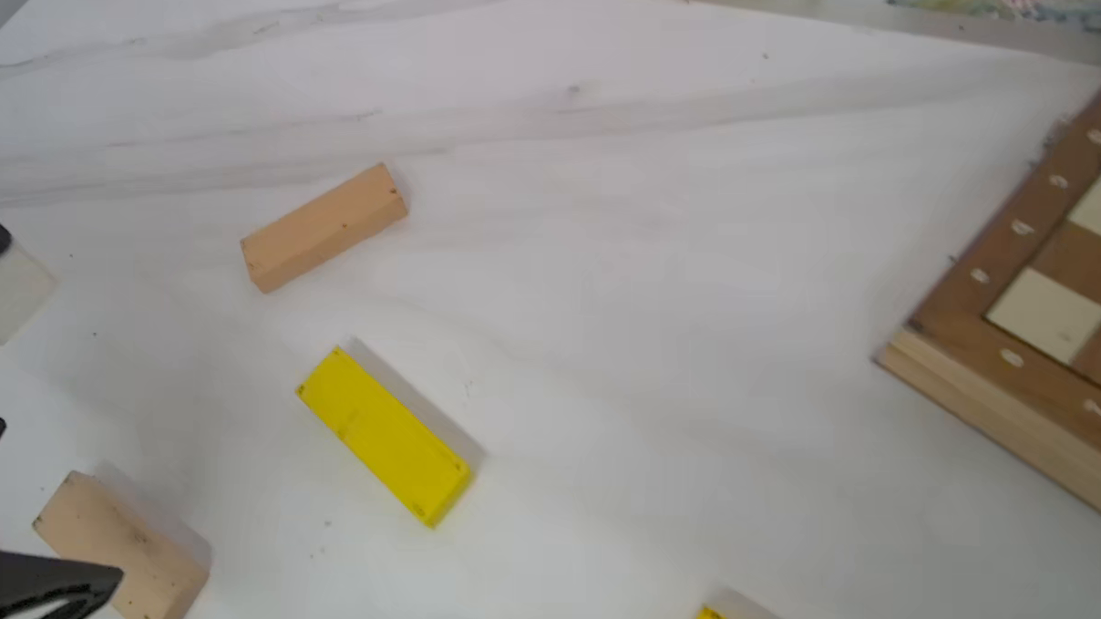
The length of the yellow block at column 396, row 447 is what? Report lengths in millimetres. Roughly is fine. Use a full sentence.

The estimate for the length of the yellow block at column 396, row 447 is 88 mm.

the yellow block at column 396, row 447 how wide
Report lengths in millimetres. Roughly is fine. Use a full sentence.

To grasp the yellow block at column 396, row 447, the gripper must open about 29 mm.

